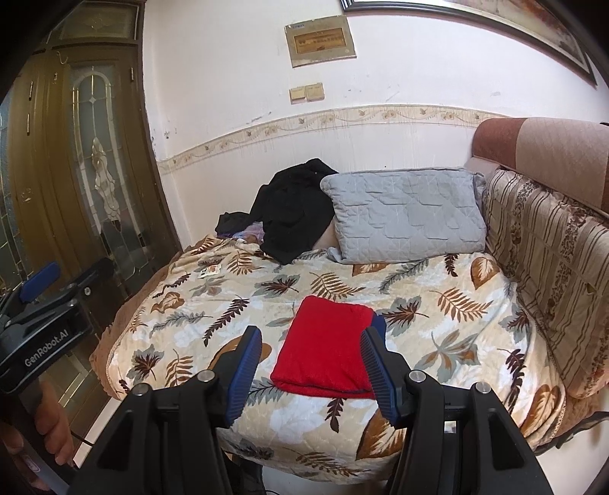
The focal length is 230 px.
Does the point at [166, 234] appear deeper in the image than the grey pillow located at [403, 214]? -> yes
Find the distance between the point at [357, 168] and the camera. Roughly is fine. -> 106 centimeters
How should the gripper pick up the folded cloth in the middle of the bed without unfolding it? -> Grip all the layers together and lift slowly
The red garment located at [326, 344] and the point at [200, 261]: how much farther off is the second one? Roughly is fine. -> 53 centimeters
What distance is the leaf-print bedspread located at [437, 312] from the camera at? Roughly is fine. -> 53 centimeters
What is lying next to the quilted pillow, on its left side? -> A crumpled black cloth
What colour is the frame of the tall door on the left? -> Brown
